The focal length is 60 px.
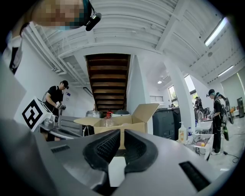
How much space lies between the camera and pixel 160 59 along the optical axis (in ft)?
4.209

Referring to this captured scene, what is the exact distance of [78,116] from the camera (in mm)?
2409

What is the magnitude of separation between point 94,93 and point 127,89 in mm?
1329

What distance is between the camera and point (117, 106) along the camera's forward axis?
8.421 ft

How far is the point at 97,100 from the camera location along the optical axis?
7.601 ft

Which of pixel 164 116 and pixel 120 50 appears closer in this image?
pixel 164 116

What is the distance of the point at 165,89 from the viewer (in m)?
3.188

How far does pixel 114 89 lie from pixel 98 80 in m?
0.637

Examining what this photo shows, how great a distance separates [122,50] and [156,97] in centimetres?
283.9

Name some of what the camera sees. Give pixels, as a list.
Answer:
- cardboard box (128, 123)

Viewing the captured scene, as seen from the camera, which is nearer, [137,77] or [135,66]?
[137,77]

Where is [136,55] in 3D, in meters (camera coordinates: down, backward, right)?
(-1.131, -1.263, 0.351)

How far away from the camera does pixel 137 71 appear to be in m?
1.221

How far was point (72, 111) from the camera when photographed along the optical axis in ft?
7.026

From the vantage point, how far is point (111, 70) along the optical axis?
5.057 feet

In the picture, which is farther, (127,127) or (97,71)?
(97,71)

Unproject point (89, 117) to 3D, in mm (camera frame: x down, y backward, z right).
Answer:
(295, -835, -533)

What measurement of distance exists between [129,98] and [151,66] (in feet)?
4.339
